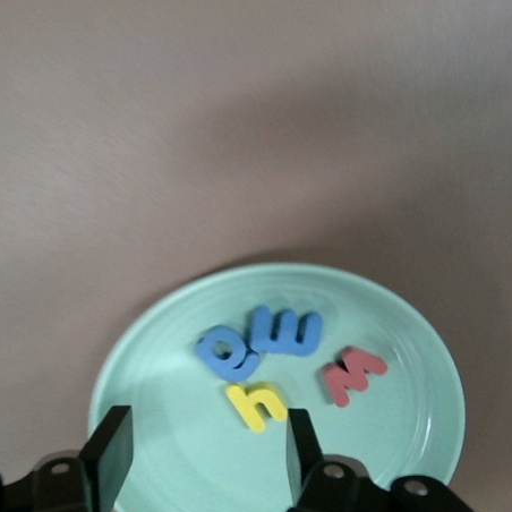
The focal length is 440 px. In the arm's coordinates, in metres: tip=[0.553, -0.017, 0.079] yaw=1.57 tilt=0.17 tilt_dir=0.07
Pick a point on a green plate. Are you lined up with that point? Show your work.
Green plate: at (206, 480)
Where the gripper would land: (215, 356)
Error right in the image ≈ -0.009 m
Error up in the image ≈ -0.089 m
Image right, in the arm's axes = (cos(yaw), sin(yaw)) = (cos(1.57), sin(1.57)) = (0.001, 1.000)
Image up, in the arm's axes = (-sin(yaw), cos(yaw)) = (-1.000, 0.001)
Move = error right × image right + error up × image up = -0.009 × (0.001, 1.000) + (-0.089) × (-1.000, 0.001) = (0.089, -0.009) m
Target = tip + move = (0.553, -0.017) + (0.089, -0.009) = (0.642, -0.026) m
Length of the move = √(0.089² + (-0.009)²) = 0.089 m
Lined up (within 0.02 m)? 0.089 ≥ 0.02, so no
